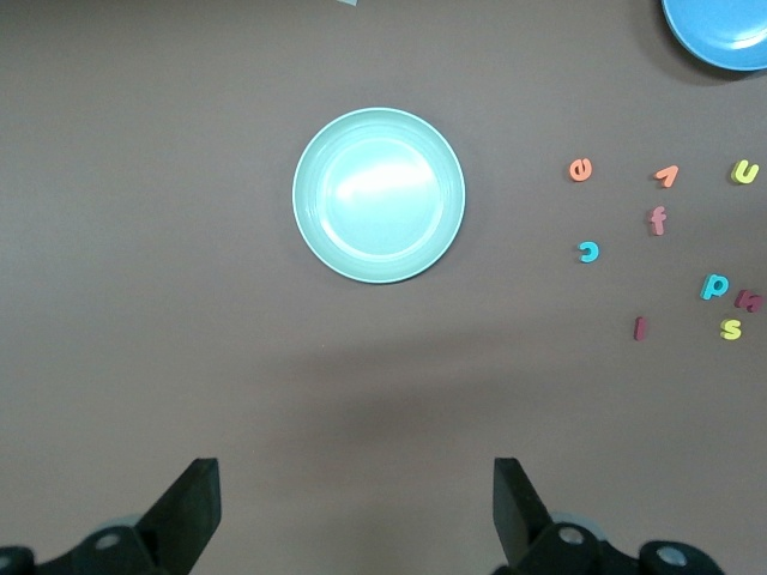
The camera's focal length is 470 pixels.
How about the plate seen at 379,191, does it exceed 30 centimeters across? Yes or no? No
